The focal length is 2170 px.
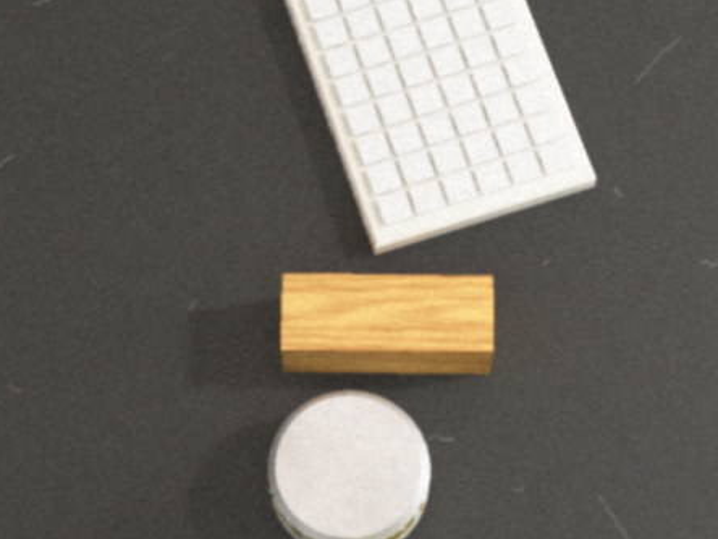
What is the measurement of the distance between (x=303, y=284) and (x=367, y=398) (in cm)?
7.3

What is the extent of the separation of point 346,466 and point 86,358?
0.165m

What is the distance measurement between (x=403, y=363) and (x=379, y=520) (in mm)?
95

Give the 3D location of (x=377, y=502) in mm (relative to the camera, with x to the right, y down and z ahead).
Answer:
(10, 121, 1129)

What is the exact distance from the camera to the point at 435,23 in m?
1.247

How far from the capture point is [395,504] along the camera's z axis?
1.129m

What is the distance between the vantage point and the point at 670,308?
1203mm

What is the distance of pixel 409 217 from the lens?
1206 mm

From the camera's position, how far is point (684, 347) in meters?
1.195

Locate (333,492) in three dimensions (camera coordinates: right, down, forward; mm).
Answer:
(-13, 117, 1131)

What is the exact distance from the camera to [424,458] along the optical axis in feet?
3.738

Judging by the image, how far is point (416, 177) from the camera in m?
1.214

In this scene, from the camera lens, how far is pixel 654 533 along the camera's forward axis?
1.158 m

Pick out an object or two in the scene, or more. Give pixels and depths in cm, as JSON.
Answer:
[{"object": "can", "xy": [348, 475], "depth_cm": 113.5}, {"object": "block", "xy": [387, 324], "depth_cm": 116.1}]
